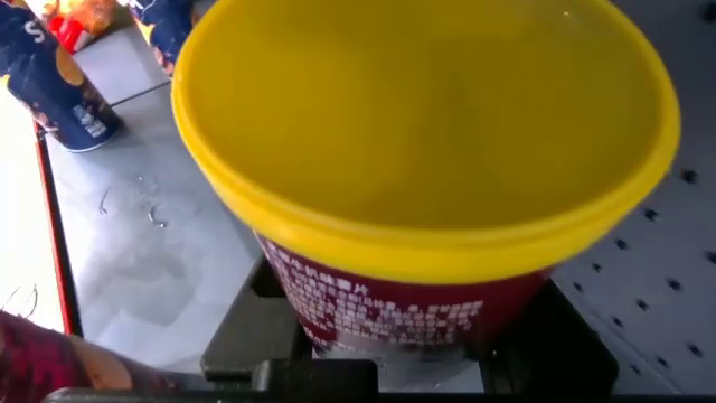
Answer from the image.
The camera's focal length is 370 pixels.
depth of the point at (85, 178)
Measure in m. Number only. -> 0.370
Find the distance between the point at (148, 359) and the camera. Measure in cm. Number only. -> 25.7
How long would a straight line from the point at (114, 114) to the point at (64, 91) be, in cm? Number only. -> 5.9
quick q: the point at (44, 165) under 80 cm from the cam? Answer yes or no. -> Yes.
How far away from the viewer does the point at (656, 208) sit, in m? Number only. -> 0.144
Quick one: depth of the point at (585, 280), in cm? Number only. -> 19.5
